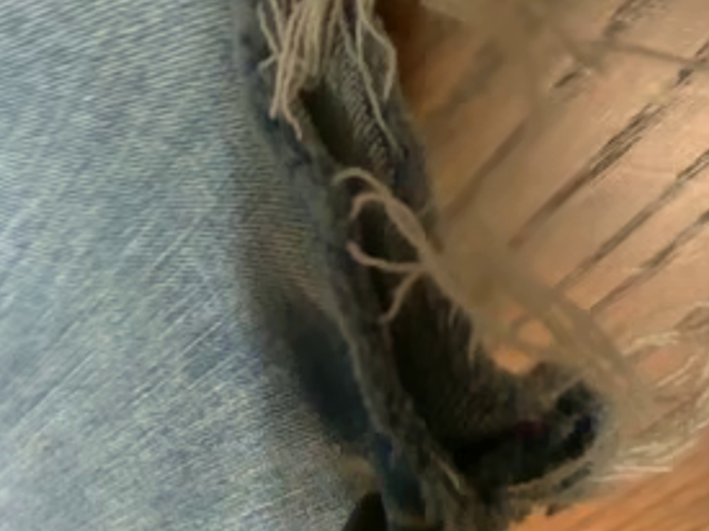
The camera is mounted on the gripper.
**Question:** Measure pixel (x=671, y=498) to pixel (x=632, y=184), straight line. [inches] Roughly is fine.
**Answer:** Approx. 3 in.

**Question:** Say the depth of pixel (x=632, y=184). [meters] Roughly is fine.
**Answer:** Approx. 0.11 m.

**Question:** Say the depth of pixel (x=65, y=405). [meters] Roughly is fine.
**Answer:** Approx. 0.17 m.

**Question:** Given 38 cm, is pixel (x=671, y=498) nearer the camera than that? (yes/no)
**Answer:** Yes.

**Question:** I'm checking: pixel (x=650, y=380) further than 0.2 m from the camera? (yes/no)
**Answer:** No.

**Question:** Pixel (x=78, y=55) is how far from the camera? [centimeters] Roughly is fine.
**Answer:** Approx. 12 cm.

